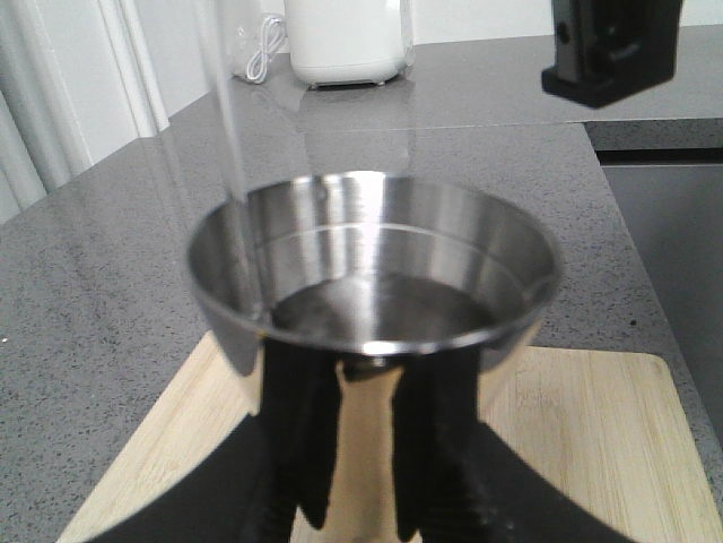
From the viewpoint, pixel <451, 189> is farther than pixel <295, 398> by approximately five centimetres.
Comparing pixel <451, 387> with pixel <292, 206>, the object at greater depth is pixel <292, 206>.
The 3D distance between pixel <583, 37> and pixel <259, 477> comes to ten centimetres.
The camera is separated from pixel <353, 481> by eight centimetres.
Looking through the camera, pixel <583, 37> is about eleven centimetres away.
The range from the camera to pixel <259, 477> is seven centimetres.
